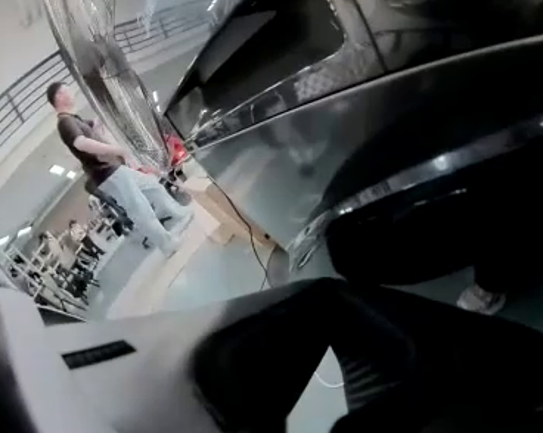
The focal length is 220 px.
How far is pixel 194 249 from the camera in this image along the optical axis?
1876mm

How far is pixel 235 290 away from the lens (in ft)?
4.002

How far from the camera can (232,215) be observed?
3.632ft

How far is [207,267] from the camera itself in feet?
5.116

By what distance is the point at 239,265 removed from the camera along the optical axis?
4.379 ft

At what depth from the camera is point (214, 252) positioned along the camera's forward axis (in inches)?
63.95

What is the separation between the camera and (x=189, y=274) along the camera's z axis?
1652mm

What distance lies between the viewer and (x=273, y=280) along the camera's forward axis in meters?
1.062

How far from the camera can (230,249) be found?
151.2cm
